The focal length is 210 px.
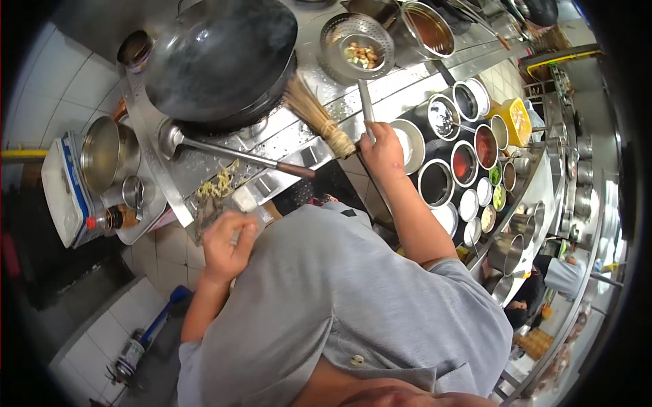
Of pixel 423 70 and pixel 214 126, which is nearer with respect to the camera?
pixel 214 126

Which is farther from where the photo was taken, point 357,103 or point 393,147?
point 357,103

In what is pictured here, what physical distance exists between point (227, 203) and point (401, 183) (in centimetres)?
47.9

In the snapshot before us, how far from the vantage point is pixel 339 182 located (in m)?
1.398

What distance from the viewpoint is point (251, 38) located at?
1.472 feet

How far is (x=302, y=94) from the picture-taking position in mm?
545

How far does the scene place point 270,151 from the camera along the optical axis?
24.24 inches

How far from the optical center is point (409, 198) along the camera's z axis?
1.199ft

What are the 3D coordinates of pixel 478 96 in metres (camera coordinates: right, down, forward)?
(0.707, -0.423, 0.632)

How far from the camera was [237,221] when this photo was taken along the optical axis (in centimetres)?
28.3

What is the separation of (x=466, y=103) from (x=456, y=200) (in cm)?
38.5

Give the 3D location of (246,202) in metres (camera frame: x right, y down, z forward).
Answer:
(-0.206, 0.027, 0.583)

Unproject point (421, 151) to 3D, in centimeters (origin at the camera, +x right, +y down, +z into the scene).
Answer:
(33.1, -13.4, 59.8)

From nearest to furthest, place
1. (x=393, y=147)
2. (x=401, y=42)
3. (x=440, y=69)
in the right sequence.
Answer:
(x=393, y=147), (x=401, y=42), (x=440, y=69)

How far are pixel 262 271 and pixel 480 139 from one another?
2.917ft

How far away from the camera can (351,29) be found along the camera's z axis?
0.534m

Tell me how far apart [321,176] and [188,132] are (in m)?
0.943

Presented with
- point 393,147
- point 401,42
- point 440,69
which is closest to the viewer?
point 393,147

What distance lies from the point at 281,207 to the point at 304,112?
0.874 meters

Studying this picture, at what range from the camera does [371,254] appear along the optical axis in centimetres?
26.3

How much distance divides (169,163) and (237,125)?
10.61 inches

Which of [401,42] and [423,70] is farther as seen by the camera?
[423,70]

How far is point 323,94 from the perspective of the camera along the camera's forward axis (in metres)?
0.624
